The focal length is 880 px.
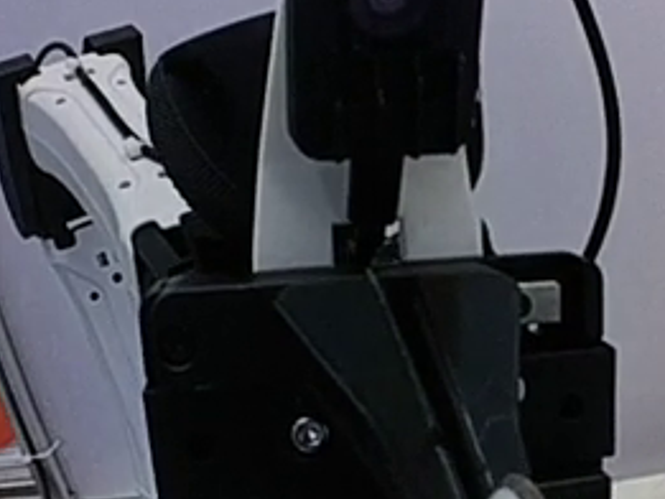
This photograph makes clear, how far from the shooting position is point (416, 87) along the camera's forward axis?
163mm

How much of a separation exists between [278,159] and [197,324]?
39mm

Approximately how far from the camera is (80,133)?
0.420 metres

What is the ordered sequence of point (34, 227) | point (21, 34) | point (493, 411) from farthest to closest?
1. point (21, 34)
2. point (34, 227)
3. point (493, 411)

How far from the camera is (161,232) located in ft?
1.111

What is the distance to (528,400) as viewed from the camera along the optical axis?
188 mm

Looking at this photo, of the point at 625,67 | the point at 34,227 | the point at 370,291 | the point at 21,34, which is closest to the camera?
the point at 370,291

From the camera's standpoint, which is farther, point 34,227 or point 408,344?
point 34,227

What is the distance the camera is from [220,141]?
0.246m

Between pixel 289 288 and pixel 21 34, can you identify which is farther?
pixel 21 34

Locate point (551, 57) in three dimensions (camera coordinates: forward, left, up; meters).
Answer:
(0.681, -0.173, 0.156)

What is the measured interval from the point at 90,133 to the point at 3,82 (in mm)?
86

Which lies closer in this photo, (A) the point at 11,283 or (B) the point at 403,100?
(B) the point at 403,100

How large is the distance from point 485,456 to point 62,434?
804 mm

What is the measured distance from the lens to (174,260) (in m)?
0.318

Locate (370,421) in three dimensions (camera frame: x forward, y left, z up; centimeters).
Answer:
(13.3, -0.6, -2.6)

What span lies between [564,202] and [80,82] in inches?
16.68

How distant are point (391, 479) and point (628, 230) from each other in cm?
64.5

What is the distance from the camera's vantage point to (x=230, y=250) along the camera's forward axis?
0.878ft

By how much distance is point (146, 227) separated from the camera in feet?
1.150

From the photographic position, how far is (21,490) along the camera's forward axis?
0.932m

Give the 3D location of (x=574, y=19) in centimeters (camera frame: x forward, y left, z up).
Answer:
(66.9, -18.9, 18.7)

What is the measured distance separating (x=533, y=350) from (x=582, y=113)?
0.540 meters
